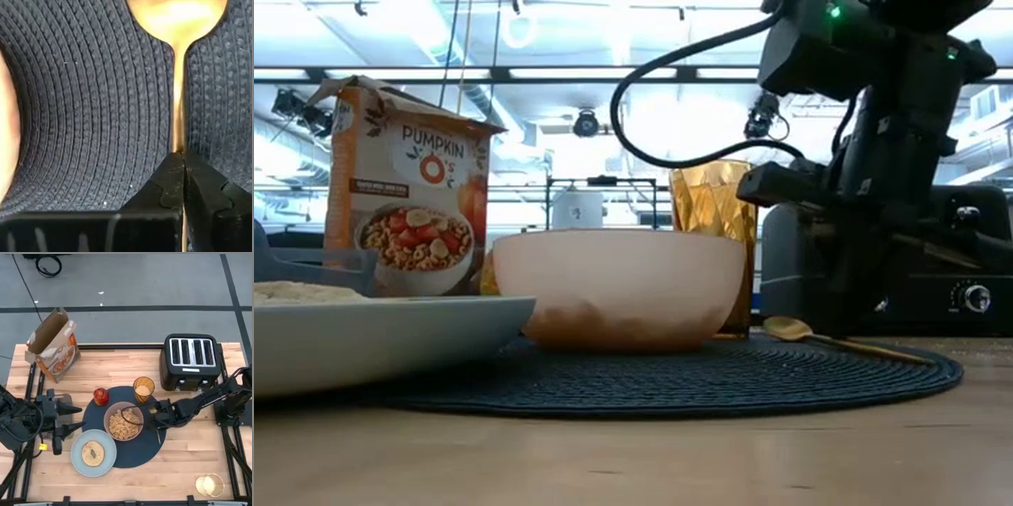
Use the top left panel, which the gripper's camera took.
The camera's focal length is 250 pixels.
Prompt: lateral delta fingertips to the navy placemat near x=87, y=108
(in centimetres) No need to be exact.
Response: 5 centimetres left.

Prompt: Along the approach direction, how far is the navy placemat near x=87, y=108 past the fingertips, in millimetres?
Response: 24 millimetres.

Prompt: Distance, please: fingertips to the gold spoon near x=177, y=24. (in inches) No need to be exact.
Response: 2 inches.

